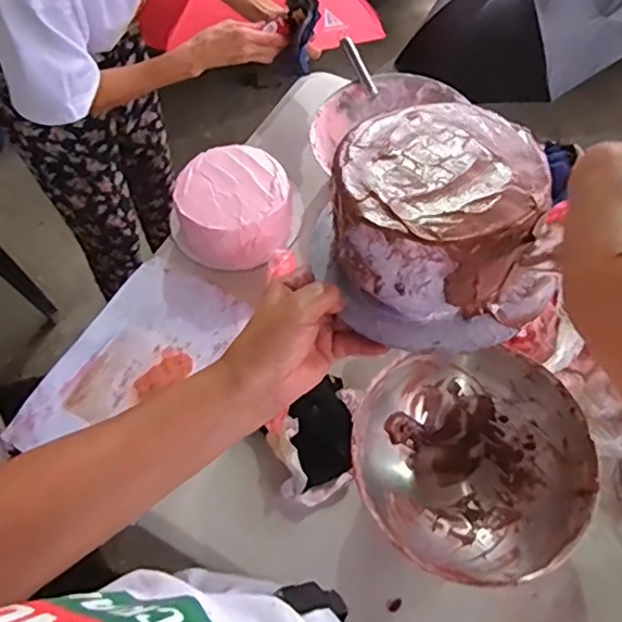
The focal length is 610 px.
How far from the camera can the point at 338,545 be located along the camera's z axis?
27.53 inches

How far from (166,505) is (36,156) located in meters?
0.691

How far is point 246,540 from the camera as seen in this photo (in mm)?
719

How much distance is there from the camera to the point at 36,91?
82.3cm

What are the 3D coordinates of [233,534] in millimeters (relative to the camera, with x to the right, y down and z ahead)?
(-87, 252, 722)

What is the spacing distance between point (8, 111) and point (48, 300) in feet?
3.190

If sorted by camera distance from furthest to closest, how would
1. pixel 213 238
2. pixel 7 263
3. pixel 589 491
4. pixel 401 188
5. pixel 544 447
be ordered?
1. pixel 7 263
2. pixel 213 238
3. pixel 544 447
4. pixel 589 491
5. pixel 401 188

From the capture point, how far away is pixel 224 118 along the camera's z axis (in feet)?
6.994

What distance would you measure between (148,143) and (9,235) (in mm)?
950

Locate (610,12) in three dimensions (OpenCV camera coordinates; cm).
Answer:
(99.3, -98.8, 188.8)

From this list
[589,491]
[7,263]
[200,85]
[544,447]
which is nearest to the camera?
[589,491]

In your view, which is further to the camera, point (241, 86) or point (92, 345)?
point (241, 86)

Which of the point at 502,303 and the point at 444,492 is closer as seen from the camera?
the point at 502,303

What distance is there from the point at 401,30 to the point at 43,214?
1.542 meters

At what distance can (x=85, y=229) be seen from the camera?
1.242 m

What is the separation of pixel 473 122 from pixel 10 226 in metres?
1.904

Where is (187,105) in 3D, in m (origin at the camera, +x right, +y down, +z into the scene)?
(-0.437, -0.726, 2.088)

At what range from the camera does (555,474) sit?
68.0cm

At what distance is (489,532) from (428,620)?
0.109m

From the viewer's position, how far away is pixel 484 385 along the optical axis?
2.391 feet

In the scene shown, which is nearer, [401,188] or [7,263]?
[401,188]

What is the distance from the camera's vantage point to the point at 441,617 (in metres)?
0.652

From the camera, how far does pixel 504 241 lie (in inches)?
15.62
